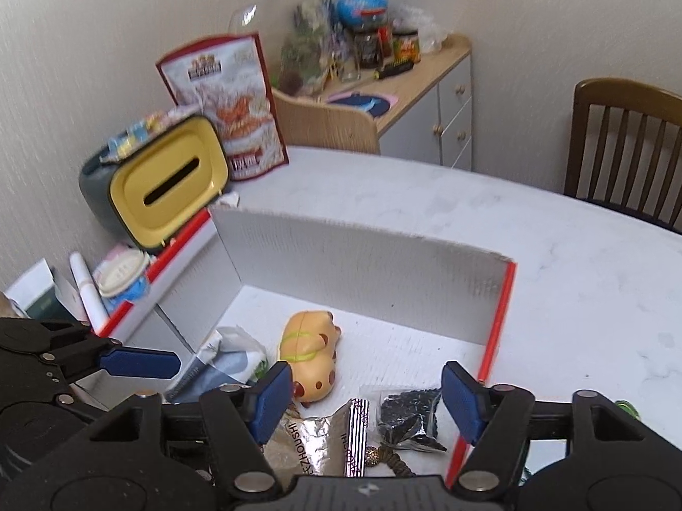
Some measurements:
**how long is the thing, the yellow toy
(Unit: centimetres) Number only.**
7.4

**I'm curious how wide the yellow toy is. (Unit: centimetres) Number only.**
4.5

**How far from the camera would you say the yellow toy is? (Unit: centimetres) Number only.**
29.7

